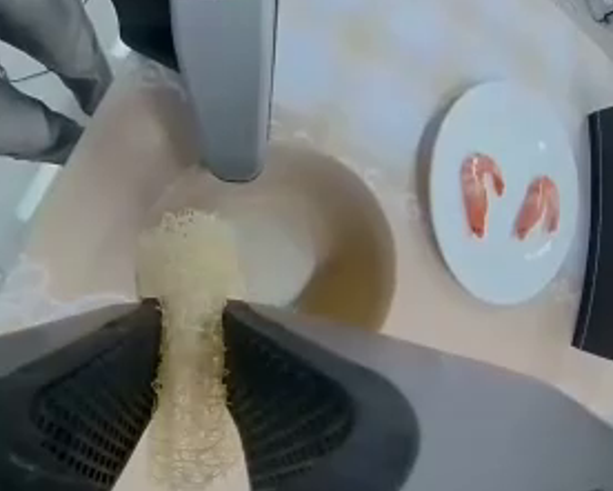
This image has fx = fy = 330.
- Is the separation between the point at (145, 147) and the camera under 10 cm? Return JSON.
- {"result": false}
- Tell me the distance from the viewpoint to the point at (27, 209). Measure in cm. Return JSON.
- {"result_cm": 65.4}
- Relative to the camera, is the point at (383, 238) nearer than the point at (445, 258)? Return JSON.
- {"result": true}
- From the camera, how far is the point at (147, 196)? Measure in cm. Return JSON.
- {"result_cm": 17.9}
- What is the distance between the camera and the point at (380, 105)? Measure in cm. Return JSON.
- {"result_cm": 21.6}
